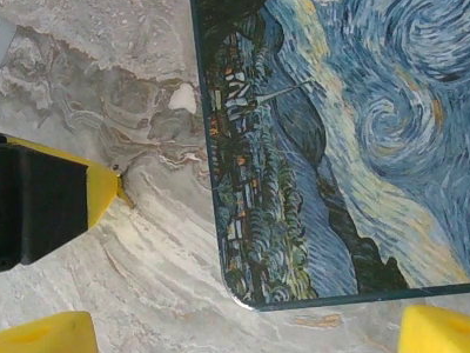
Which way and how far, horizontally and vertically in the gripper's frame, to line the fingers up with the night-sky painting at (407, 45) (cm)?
5.2 centimeters right, 4.2 centimeters up.
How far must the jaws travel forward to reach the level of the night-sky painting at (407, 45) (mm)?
77 millimeters.
